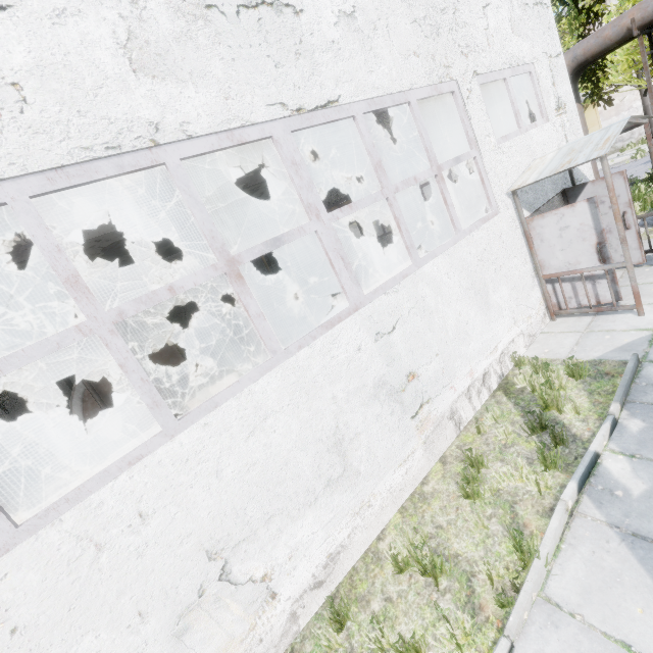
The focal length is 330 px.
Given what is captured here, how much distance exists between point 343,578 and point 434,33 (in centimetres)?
834

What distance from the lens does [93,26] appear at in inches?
114

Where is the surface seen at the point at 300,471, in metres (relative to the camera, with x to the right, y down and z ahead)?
(-0.30, 1.68, 3.77)

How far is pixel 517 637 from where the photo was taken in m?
2.78

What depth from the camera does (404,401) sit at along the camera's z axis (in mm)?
4723

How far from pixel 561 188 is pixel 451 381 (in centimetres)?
619

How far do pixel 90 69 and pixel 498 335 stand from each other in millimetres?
6671

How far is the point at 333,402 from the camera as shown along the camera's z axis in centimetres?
406

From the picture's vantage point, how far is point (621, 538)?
3.12m

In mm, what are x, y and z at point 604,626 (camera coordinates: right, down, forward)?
(2254, 2436, 2646)

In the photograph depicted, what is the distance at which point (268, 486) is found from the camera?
140 inches

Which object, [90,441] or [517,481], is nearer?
[517,481]

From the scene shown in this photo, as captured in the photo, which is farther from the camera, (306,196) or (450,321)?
(450,321)

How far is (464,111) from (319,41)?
10.3 ft

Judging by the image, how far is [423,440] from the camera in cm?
490

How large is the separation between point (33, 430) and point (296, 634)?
18942 mm

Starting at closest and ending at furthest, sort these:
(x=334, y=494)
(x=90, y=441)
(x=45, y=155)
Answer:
(x=45, y=155), (x=334, y=494), (x=90, y=441)

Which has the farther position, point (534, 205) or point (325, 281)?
point (325, 281)

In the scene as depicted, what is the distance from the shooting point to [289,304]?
42.0 feet

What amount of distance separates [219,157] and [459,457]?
932 cm

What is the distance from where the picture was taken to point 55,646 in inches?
101

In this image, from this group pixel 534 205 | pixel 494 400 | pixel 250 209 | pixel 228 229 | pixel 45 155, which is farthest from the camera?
pixel 228 229

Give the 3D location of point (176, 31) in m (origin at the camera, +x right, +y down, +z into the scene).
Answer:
(-1.50, -2.95, 3.26)
